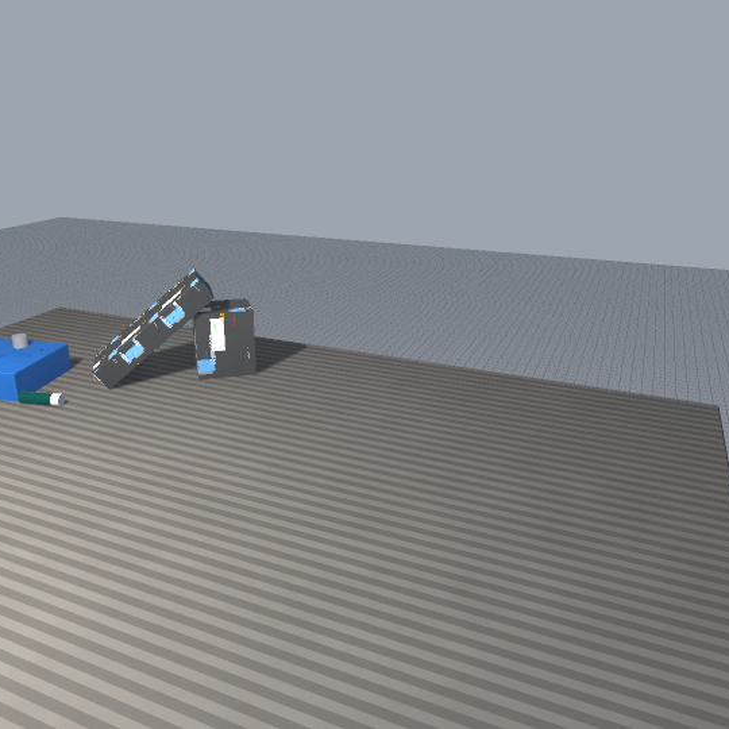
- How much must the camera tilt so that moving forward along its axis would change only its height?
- 69 degrees
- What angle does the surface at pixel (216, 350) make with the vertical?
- 0 degrees
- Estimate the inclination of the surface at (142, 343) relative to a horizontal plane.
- 90 degrees
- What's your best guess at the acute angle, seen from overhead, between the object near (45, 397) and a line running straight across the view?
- 7 degrees
